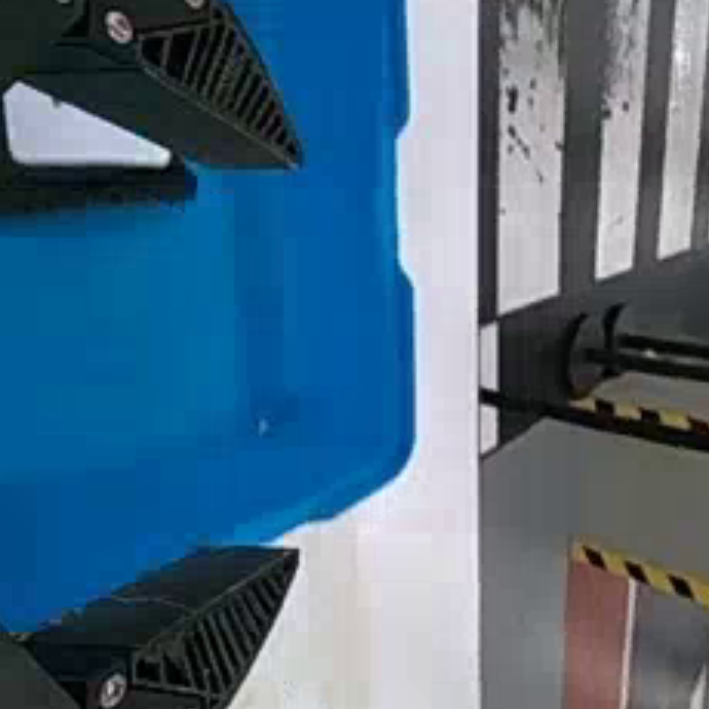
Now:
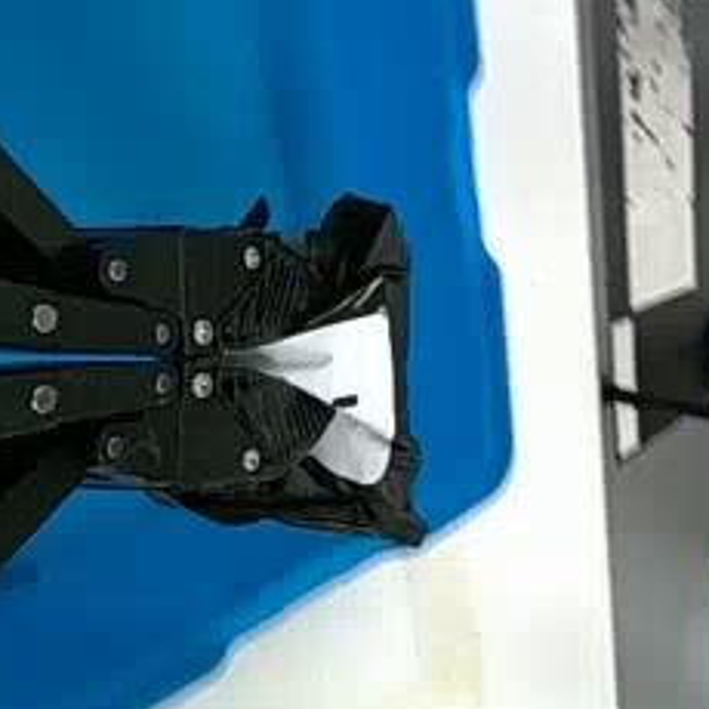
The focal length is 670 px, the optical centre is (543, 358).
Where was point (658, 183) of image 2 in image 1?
[529, 195]
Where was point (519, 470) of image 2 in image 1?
[413, 464]
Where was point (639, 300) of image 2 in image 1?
[506, 307]
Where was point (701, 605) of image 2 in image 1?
[550, 598]
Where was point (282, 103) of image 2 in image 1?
hidden
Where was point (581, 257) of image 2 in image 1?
[470, 274]
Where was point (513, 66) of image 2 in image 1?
[424, 105]
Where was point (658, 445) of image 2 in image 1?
[517, 444]
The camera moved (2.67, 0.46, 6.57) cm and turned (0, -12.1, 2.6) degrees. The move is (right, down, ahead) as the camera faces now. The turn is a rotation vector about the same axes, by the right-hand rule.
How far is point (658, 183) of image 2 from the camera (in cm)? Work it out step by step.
Match in image 1: (529, 195)
Lens distortion: small
With the camera's turn undone = (529, 195) rotated by (0, 12.1, -2.6) degrees = (664, 190)
Parallax in y = 190 - 183 = 7 px, too small to triangulate
Depth by eye ~ 200.2 cm
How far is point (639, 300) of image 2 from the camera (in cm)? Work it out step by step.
Match in image 1: (506, 307)
Lens distortion: small
With the camera's turn undone = (506, 307) rotated by (0, 12.1, -2.6) degrees = (646, 305)
Parallax in x = 646 - 639 = 7 px, too small to triangulate
Depth by eye ~ 200.4 cm
